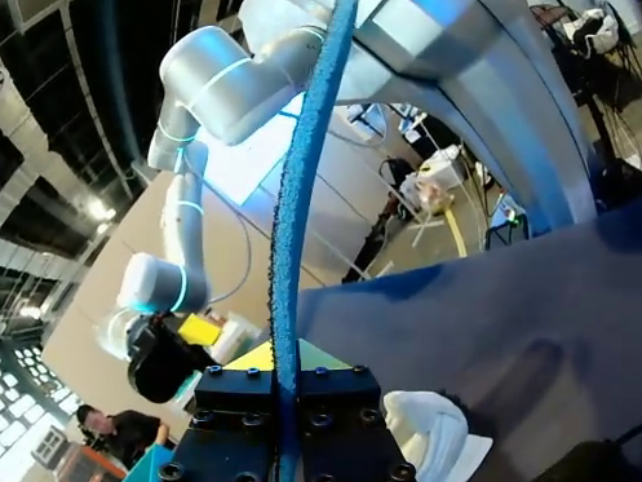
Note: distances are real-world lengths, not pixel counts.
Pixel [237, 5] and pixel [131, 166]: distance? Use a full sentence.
The actual distance between pixel [237, 5] and pixel [131, 166] is close to 4.74 m.
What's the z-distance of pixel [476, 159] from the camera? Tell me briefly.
The depth of pixel [476, 159] is 1.79 m.
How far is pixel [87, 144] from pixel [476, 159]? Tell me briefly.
From pixel [87, 144] to pixel [476, 159] it is 6.47 m.
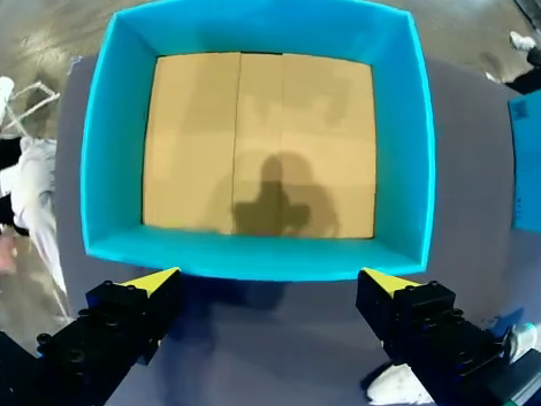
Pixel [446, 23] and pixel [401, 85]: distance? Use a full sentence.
The actual distance between pixel [446, 23] and pixel [401, 85] is close to 1.66 m.
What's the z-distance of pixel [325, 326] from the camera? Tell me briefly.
The depth of pixel [325, 326] is 0.37 m.
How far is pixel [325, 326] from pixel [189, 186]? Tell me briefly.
From pixel [325, 326] to pixel [189, 186] it is 0.31 m.
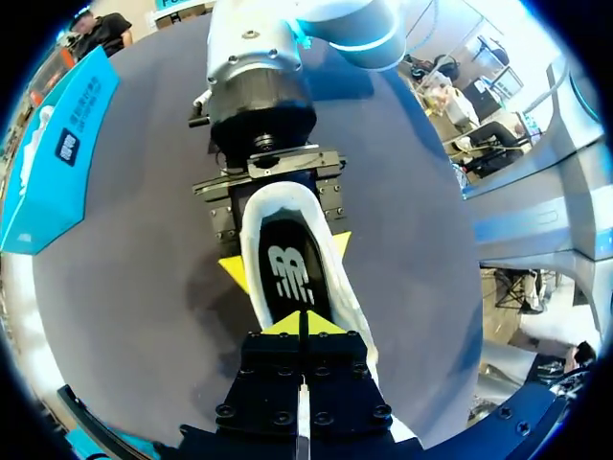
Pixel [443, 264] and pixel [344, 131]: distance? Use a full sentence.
The actual distance between pixel [443, 264] and pixel [344, 131] is close to 0.25 m.
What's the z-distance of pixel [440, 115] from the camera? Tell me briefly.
The depth of pixel [440, 115] is 1.39 m.
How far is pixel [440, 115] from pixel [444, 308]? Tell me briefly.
From pixel [440, 115] to pixel [444, 308] it is 2.03 m.
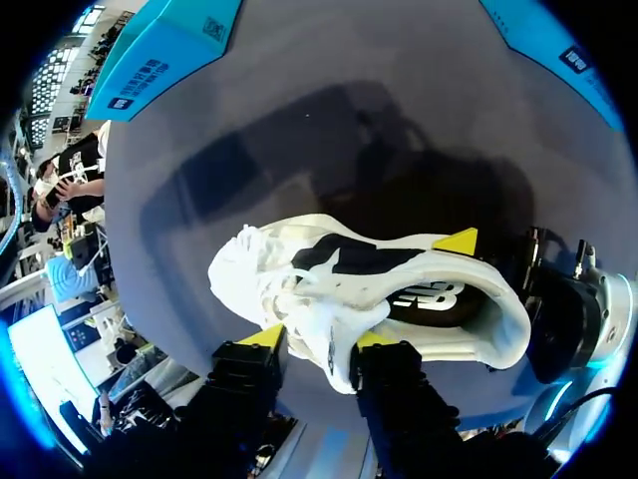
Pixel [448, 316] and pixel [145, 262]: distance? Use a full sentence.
The actual distance between pixel [448, 316] and pixel [145, 262] is close to 0.54 m.
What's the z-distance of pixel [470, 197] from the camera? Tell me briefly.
The depth of pixel [470, 197] is 0.16 m.
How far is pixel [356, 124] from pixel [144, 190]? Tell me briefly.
From pixel [356, 124] to pixel [144, 190] it is 0.41 m.
